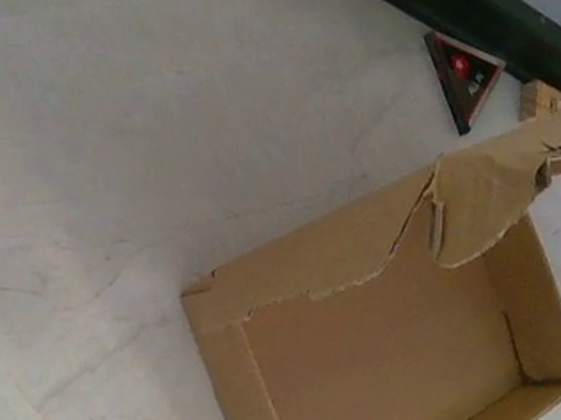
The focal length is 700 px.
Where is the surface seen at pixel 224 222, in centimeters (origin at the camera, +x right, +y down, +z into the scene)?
(-3.0, 0.7, 36.5)

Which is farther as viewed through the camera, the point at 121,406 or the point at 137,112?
the point at 137,112

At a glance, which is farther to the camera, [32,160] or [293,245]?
[32,160]

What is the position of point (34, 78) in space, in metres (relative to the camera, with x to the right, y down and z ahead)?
(-0.116, -0.062, 0.324)

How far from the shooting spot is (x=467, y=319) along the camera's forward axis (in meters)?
0.448

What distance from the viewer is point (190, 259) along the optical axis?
349 millimetres

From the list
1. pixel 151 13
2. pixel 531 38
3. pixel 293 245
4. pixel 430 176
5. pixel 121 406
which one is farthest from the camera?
pixel 531 38

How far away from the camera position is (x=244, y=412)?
0.325 meters

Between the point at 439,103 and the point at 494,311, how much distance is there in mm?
139

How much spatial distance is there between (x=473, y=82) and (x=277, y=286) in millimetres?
293

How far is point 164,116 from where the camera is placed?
0.359 meters

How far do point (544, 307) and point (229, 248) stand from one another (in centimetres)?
20.8

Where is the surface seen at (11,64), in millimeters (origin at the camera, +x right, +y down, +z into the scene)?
(-125, -68, 319)

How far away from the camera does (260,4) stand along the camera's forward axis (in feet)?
1.350

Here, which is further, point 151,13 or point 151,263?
point 151,13

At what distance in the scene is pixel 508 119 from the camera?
515mm

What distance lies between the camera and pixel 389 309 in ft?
1.358

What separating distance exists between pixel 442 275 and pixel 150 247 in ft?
0.645

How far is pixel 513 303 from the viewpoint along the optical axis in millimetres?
460

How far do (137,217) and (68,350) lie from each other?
0.074 meters

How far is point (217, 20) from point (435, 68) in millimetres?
163

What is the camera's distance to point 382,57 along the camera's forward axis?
1.503 feet

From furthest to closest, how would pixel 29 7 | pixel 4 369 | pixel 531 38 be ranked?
pixel 531 38, pixel 29 7, pixel 4 369
